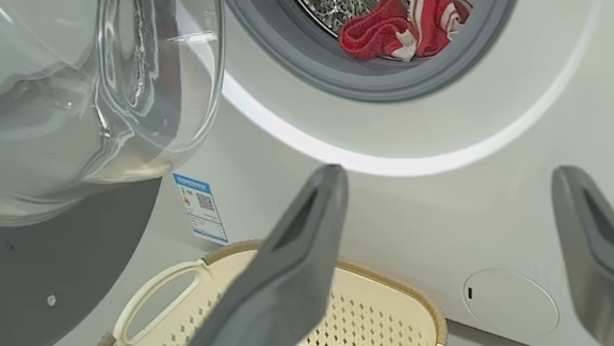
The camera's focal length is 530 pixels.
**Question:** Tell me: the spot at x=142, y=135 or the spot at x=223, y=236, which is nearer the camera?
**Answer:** spot at x=142, y=135

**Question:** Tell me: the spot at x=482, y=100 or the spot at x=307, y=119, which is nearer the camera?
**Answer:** spot at x=482, y=100

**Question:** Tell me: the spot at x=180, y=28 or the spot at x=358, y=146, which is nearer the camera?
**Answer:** spot at x=180, y=28

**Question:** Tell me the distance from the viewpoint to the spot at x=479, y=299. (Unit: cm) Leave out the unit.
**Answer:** 55.4

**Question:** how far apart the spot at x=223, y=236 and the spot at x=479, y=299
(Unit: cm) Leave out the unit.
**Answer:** 36.0

